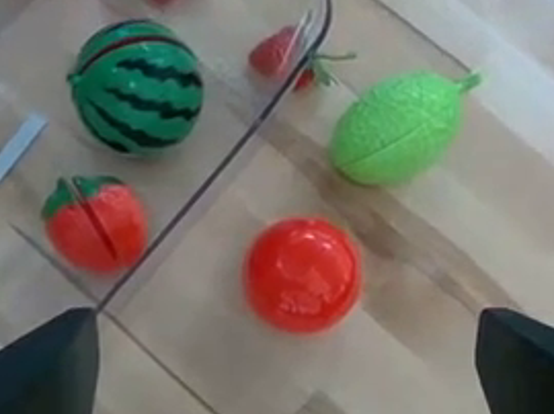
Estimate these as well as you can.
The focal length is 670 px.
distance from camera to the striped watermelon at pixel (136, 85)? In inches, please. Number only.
11.8

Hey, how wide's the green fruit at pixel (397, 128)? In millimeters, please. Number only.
46

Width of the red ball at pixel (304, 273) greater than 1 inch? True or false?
True.

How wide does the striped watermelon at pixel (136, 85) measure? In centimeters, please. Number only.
6.1

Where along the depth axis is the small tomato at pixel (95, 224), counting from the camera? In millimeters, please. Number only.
297

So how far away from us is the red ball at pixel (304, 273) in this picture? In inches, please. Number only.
11.7

